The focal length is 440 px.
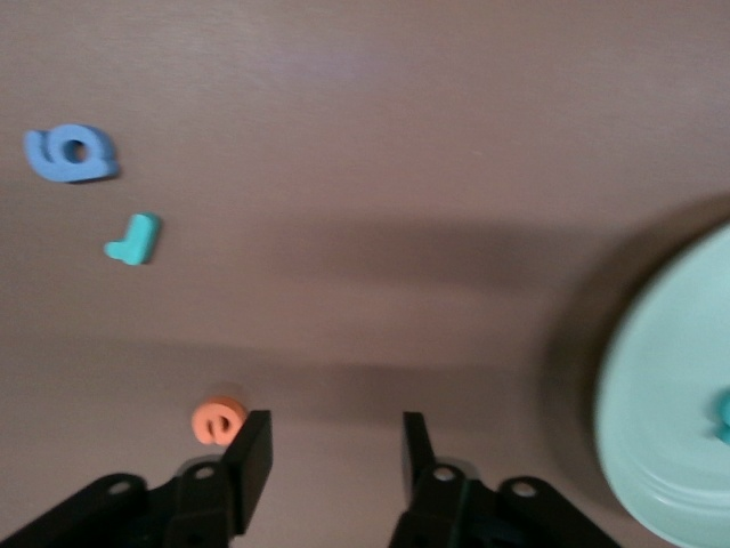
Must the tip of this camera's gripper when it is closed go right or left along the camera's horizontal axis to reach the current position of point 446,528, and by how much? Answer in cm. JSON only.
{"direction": "right", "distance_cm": 2.7}

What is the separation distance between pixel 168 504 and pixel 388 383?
0.138m

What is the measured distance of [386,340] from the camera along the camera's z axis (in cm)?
22.8

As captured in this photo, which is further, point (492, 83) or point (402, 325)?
point (402, 325)

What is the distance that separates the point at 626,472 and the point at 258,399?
201mm

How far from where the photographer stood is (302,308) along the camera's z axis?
22.2 cm

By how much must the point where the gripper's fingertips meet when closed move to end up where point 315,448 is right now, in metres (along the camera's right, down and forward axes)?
(-0.018, 0.036, 0.081)

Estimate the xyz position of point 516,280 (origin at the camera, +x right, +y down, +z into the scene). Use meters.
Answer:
(0.074, 0.002, 0.220)

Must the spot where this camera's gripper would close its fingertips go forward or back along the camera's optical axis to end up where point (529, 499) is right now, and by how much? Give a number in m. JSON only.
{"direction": "back", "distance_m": 0.061}

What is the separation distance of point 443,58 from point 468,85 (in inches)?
0.62

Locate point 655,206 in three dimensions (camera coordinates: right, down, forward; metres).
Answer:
(0.138, -0.033, 0.210)

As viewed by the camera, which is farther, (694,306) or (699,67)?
(694,306)

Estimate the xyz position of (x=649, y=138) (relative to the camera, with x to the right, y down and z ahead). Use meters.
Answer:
(0.130, -0.063, 0.203)

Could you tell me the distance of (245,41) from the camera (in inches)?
7.46

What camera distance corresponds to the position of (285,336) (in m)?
0.226

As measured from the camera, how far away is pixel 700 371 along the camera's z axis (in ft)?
0.753

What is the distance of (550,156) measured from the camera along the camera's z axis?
0.204 metres

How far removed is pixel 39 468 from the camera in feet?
0.804

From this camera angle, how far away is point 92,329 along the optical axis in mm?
223

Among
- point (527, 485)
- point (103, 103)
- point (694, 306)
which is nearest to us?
point (527, 485)

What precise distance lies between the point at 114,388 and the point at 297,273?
4.64 inches

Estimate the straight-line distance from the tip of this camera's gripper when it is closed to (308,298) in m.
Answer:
0.077

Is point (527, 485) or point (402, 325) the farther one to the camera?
point (402, 325)

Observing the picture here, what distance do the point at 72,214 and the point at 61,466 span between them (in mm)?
145

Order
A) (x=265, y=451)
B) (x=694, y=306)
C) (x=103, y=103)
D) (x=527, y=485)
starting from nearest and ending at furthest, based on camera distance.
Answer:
(x=527, y=485) → (x=265, y=451) → (x=103, y=103) → (x=694, y=306)

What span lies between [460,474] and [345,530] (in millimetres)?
179

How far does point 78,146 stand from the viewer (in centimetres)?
19.7
